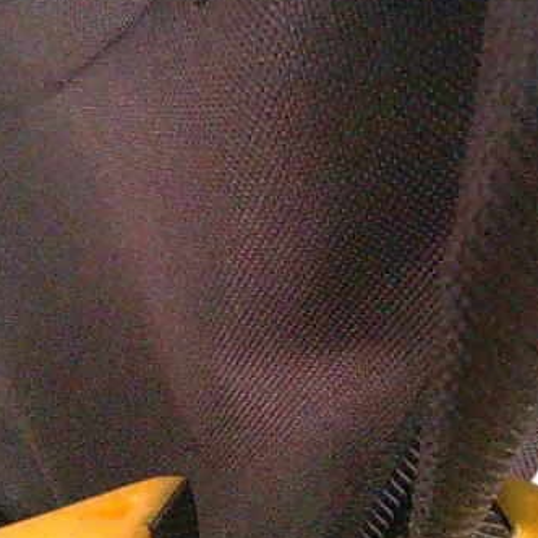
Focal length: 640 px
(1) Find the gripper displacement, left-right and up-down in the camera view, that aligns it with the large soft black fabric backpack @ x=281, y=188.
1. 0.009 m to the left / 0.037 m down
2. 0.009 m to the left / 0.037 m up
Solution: 2
